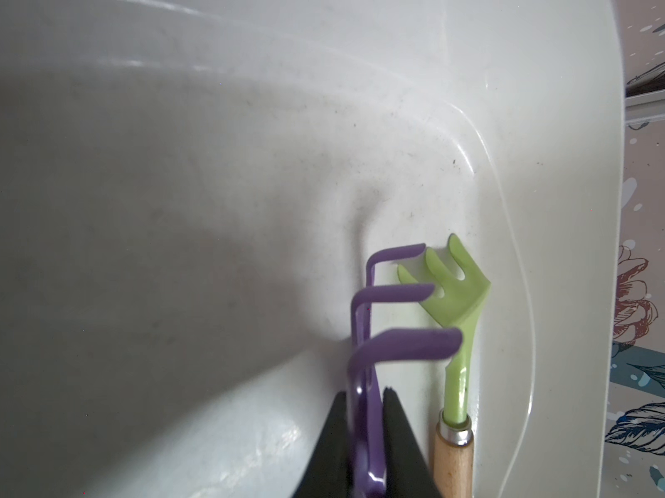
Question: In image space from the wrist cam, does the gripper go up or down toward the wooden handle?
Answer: down

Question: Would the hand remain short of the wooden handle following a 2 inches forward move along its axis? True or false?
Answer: false

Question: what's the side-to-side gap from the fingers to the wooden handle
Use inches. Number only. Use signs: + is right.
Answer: 1.9

